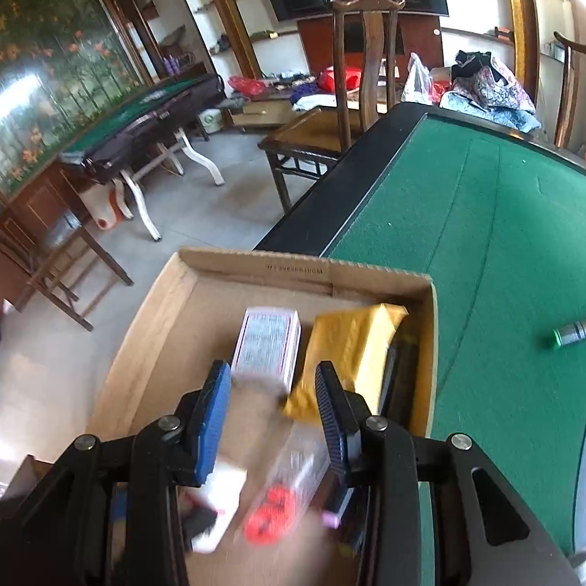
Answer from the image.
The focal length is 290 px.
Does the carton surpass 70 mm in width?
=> no
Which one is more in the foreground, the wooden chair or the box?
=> the box
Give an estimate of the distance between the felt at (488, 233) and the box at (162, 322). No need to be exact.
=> ~311 mm
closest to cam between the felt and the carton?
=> the carton
